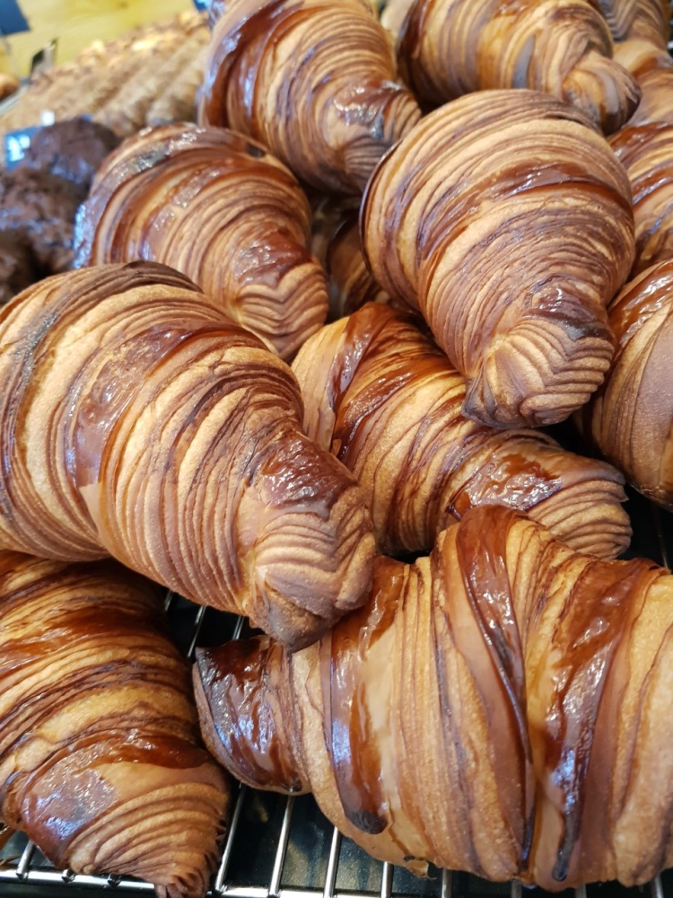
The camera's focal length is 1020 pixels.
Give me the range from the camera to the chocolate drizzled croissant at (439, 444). 307 mm.
